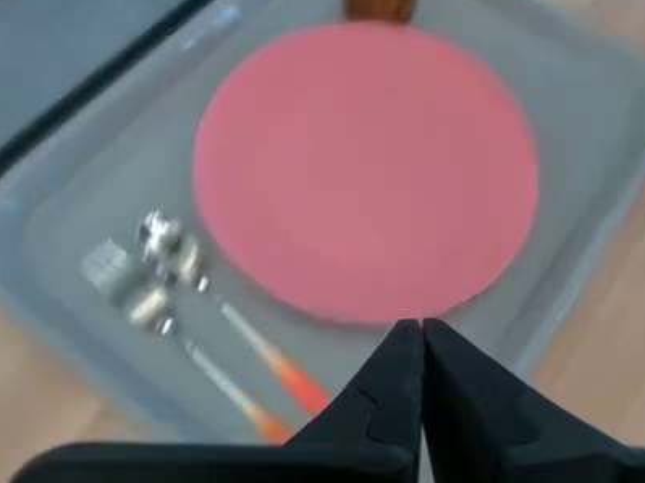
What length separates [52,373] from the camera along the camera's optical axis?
0.343m

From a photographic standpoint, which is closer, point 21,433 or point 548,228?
point 21,433

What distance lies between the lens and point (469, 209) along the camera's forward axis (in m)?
0.386

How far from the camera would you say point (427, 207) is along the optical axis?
0.388 meters

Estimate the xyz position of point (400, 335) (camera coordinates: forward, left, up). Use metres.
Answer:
(0.096, -0.015, -0.017)

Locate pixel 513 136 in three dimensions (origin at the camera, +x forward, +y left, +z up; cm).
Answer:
(40.6, -15.1, 8.3)

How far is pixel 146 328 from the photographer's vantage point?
0.354 m

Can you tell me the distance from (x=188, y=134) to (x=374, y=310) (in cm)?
19.9

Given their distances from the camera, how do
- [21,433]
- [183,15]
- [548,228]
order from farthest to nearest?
[183,15] > [548,228] > [21,433]

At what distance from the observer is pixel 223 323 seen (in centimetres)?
35.5

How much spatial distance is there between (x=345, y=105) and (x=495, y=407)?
380 mm

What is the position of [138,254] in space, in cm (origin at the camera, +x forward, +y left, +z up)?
(37.5, 12.8, -0.9)

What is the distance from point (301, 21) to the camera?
461 millimetres

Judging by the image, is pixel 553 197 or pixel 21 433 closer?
pixel 21 433

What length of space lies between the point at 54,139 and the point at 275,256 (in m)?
0.180

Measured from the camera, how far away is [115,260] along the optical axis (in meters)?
0.373

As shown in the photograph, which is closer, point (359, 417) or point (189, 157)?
point (359, 417)

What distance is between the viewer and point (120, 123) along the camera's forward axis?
413mm

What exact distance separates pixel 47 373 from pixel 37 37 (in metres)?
0.291

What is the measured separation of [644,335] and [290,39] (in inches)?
13.89

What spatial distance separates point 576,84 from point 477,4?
117 millimetres

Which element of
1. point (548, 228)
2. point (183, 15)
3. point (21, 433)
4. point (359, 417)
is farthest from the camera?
point (183, 15)

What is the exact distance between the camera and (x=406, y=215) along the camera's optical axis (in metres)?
0.386
